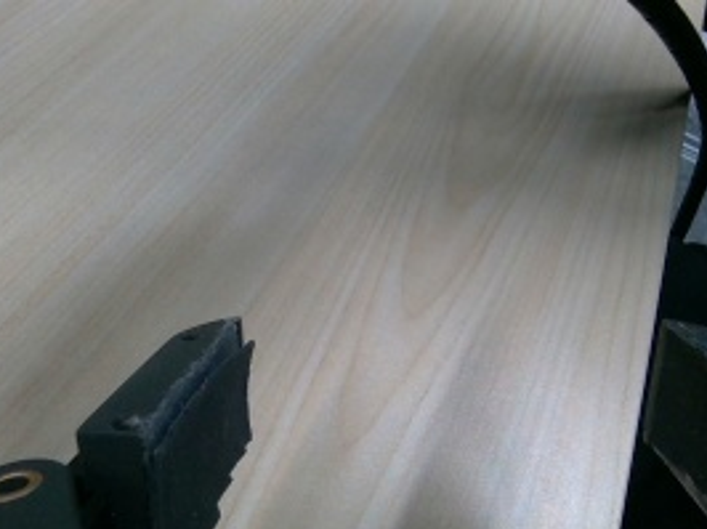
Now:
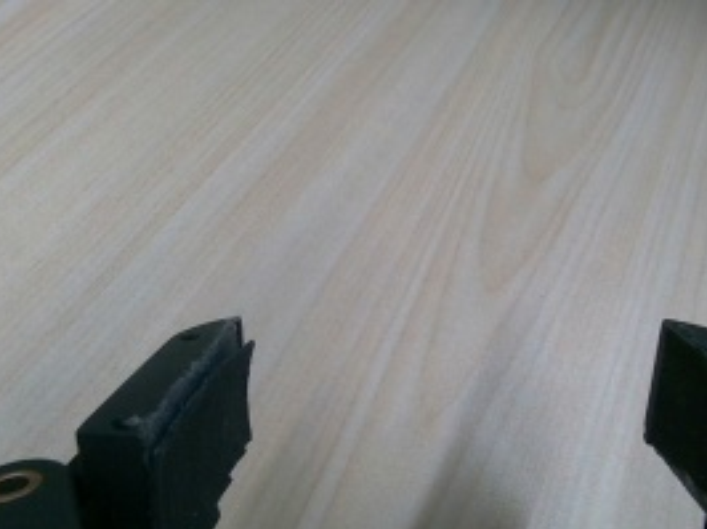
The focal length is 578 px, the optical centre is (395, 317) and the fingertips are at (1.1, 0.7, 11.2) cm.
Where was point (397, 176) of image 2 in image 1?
[321, 206]
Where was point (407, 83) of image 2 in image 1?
[335, 113]
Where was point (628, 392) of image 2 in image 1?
[549, 411]
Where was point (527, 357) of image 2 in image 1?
[446, 382]
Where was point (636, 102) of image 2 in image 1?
[562, 126]
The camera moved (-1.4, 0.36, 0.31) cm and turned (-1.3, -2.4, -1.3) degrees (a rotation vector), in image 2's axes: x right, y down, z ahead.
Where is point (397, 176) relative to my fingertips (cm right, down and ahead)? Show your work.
Match in image 1: (321, 206)
Lens distortion: small
With the camera's turn undone = (321, 206) rotated by (1.3, 2.4, 1.3) degrees = (348, 191)
Parallax in x = 348 − 397 = -49 px
Pixels from centre = 348 − 395 = -47 px
Depth = (focal length × move right − pixels from centre × move ahead) ÷ parallax = (578 × (-1.4) − (-47) × 0.31) ÷ (-49) = (-809.2 − (-14.57)) ÷ (-49) = -794.63 ÷ (-49) = 16.2 cm
Right of the camera = (x − centre x) × depth ÷ focal length = (397 − 395) × 16.2 ÷ 578 = 0.1 cm
Down from the camera = (y − centre y) × depth ÷ focal length = (176 − 317) × 16.2 ÷ 578 = -4.0 cm
From the fingertips = (right, down, depth) − fingertips = (0.1, -4.0, 16.2) − (1.1, 0.7, 11.2) = (-1.0, -4.7, 5.0) cm
Between the fingers? no
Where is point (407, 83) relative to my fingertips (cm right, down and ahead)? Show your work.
Match in image 1: (335, 113)
Lens distortion: small
With the camera's turn undone = (335, 113) rotated by (1.3, 2.4, 1.3) degrees = (364, 98)
Parallax in x = 364 − 407 = -43 px
Pixels from centre = 364 − 395 = -31 px
Depth = (focal length × move right − pixels from centre × move ahead) ÷ parallax = (578 × (-1.4) − (-31) × 0.31) ÷ (-43) = (-809.2 − (-9.61)) ÷ (-43) = -799.59 ÷ (-43) = 18.6 cm
Right of the camera = (x − centre x) × depth ÷ focal length = (407 − 395) × 18.6 ÷ 578 = 0.4 cm
Down from the camera = (y − centre y) × depth ÷ focal length = (83 − 317) × 18.6 ÷ 578 = -7.5 cm
From the fingertips = (right, down, depth) − fingertips = (0.4, -7.5, 18.6) − (1.1, 0.7, 11.2) = (-0.7, -8.2, 7.4) cm
Between the fingers? no
